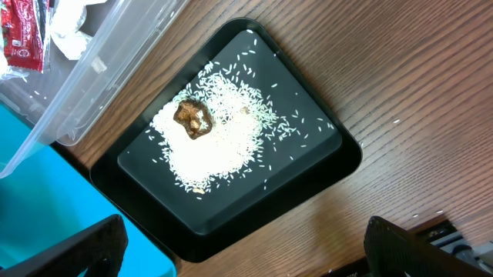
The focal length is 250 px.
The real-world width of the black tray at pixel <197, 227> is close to 27 cm.
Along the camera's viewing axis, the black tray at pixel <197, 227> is 36 cm out.
